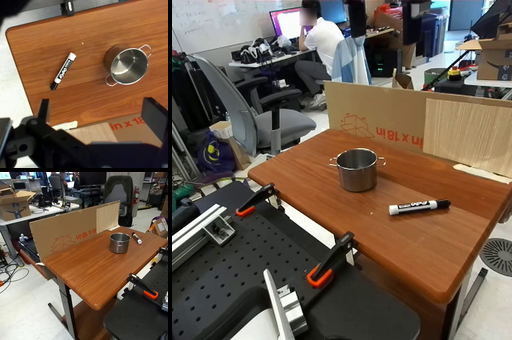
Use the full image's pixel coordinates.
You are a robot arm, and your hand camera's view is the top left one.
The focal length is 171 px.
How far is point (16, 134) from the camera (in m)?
0.110
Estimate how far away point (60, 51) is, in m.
0.461
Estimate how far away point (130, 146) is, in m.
0.090
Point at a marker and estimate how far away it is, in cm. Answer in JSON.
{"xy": [63, 71], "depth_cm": 47.5}
